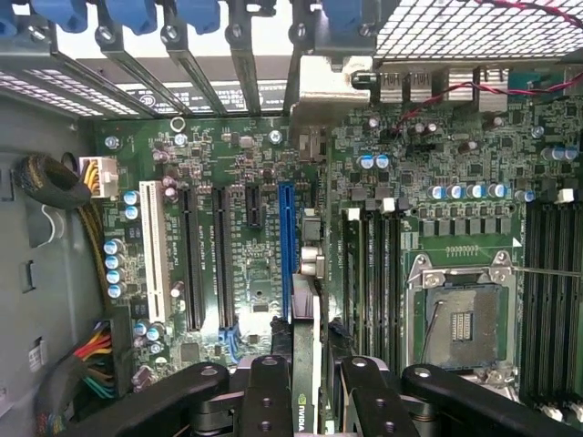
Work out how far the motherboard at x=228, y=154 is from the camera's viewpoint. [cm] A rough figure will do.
Around 22 centimetres.
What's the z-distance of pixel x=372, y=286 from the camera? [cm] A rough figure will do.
About 23 centimetres.
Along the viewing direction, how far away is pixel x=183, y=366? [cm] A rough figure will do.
That's 23 centimetres.
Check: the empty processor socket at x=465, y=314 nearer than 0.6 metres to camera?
yes
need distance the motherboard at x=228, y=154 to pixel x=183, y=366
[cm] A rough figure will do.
My estimate is 14 centimetres.
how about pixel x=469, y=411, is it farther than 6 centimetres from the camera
yes
